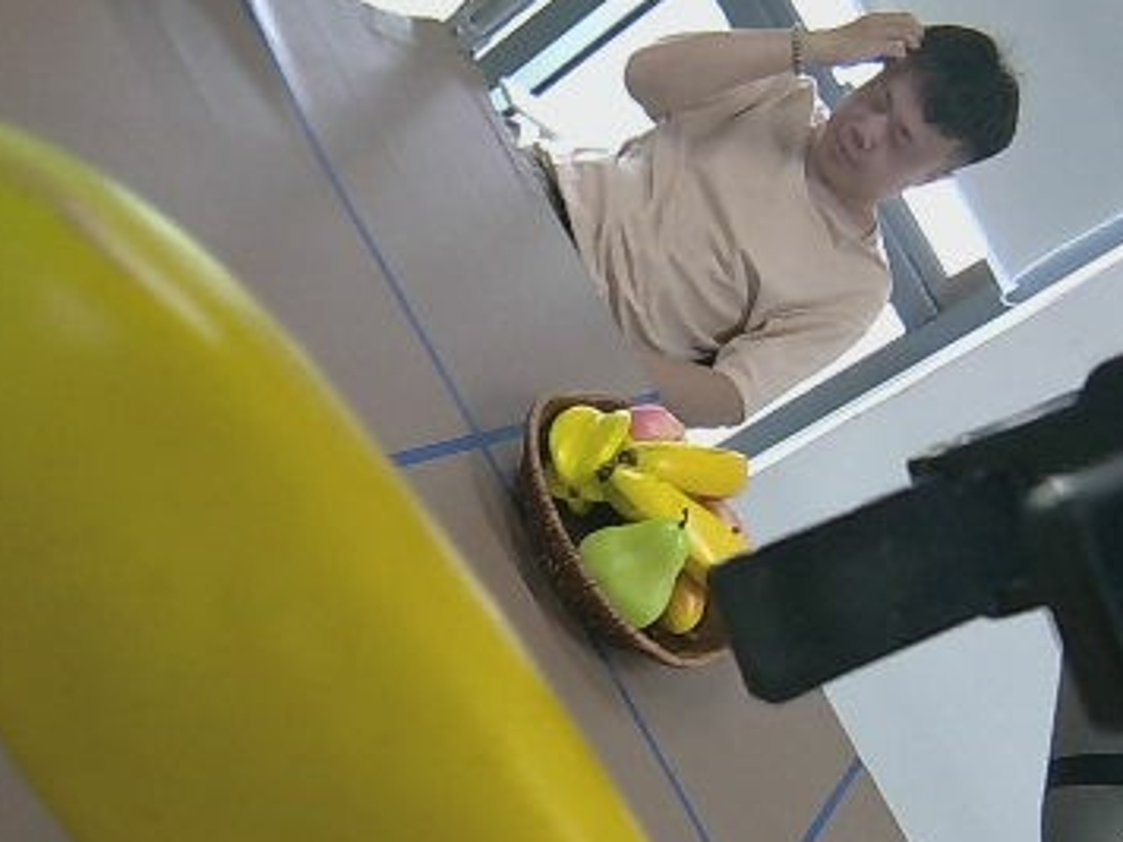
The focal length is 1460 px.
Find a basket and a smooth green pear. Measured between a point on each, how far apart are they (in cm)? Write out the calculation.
Basket: at (556, 531), depth: about 100.8 cm
Smooth green pear: at (635, 562), depth: about 101.2 cm
Difference across the image: about 5.9 cm
Depth difference = 101.2 - 100.8 = 0.4 cm
Distance = sqrt(difference across the image^2 + depth difference^2) = sqrt(5.9^2 + 0.4^2) = 5.9 cm
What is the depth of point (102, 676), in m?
0.10
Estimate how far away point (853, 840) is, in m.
1.29
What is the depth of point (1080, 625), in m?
0.15
